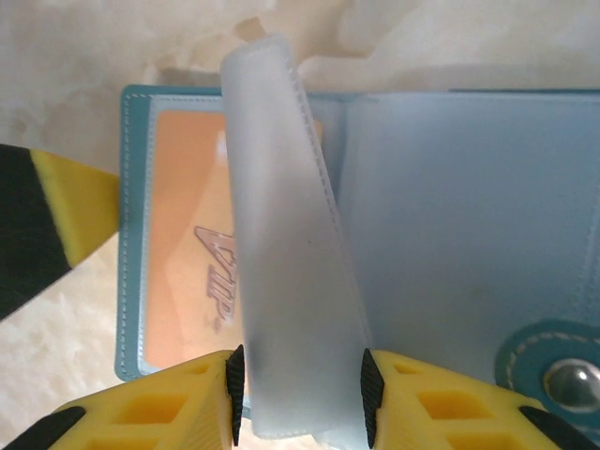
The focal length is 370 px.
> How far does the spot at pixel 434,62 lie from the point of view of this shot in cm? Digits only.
9.5
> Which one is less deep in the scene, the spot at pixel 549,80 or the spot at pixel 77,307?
spot at pixel 549,80
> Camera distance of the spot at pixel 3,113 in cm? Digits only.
18.0
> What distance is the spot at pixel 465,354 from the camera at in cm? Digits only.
9.1
